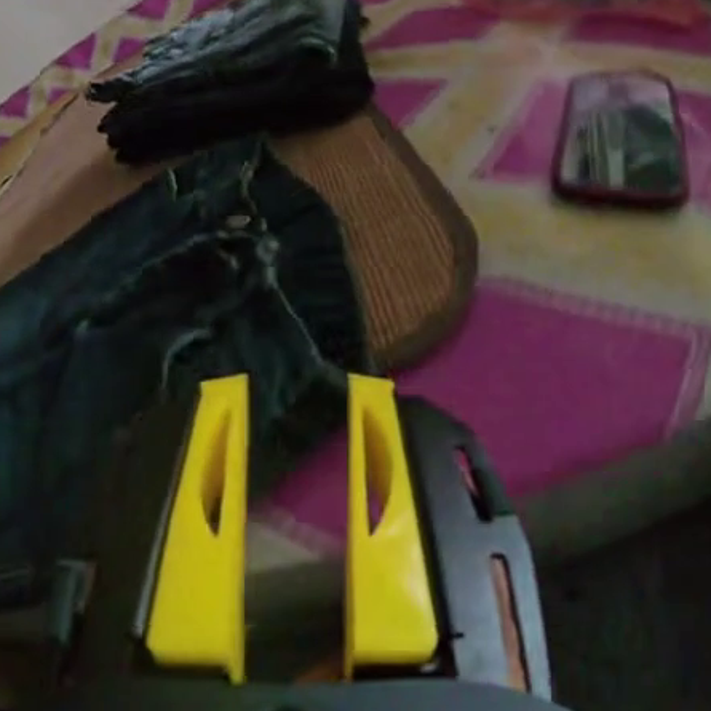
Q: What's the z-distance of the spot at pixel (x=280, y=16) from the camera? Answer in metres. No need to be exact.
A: roughly 0.58 m
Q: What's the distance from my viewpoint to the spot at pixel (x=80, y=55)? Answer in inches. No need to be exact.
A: roughly 78 in
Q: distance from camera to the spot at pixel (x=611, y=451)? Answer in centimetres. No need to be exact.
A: roughly 26 cm
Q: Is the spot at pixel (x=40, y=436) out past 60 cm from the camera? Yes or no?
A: no
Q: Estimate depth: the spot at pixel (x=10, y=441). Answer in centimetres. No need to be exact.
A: roughly 42 cm
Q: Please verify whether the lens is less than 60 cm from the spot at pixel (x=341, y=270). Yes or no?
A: yes
